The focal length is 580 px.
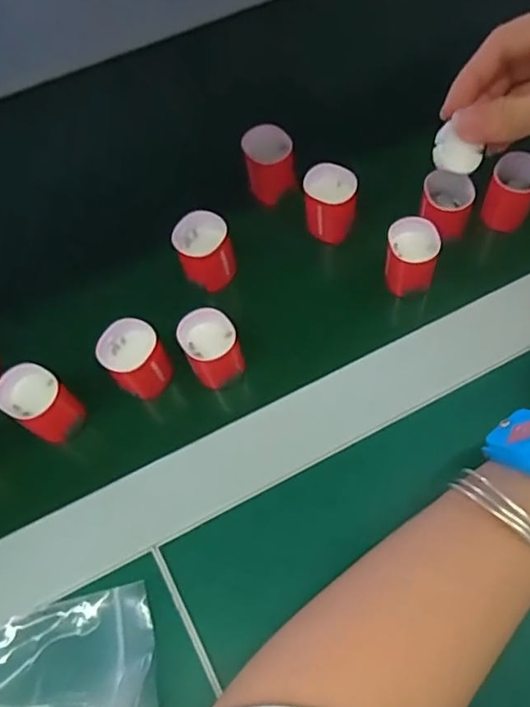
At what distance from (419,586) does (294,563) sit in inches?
2.77

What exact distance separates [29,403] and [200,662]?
0.153 meters

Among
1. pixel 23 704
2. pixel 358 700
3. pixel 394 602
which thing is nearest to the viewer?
pixel 358 700

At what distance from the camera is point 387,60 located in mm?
593

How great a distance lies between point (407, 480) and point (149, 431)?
16.4 cm

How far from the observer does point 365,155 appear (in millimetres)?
651

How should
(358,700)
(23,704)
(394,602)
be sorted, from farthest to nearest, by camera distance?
(23,704), (394,602), (358,700)

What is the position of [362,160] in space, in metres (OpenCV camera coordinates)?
(0.113, -0.203, 0.652)

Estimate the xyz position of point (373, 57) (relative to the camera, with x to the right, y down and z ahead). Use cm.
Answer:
(11.2, -27.8, 58.8)

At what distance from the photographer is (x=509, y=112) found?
0.294 metres

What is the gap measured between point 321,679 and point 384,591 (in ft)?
0.137

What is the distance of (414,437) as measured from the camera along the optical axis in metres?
0.290

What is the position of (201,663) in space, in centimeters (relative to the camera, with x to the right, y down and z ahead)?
(-2.7, 14.4, 25.9)

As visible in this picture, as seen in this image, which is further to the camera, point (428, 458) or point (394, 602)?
point (428, 458)

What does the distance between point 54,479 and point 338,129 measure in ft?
1.478

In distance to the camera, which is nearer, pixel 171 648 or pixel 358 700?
pixel 358 700

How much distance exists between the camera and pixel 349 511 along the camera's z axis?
0.277 metres

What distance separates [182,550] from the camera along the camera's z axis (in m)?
0.286

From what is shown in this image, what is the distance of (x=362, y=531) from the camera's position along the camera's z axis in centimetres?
26.9

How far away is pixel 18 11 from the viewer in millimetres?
489

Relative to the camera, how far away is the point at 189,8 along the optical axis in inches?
19.29

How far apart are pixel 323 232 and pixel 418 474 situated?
0.534 feet
